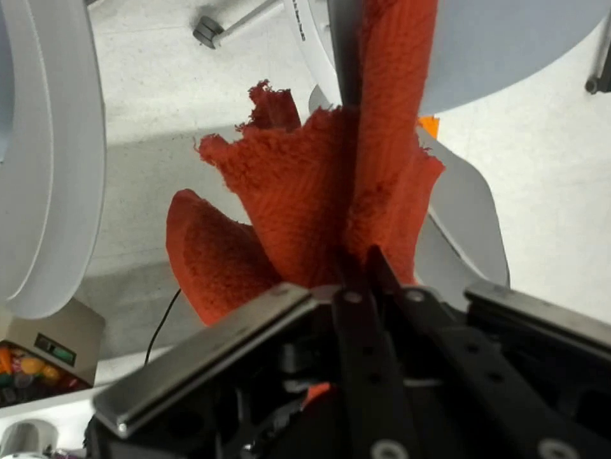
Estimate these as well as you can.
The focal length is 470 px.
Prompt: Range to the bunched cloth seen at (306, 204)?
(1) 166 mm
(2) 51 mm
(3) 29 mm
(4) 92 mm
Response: 1

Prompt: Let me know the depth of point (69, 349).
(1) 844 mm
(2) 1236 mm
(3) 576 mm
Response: 2

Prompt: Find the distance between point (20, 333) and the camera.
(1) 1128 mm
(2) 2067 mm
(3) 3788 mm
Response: 1

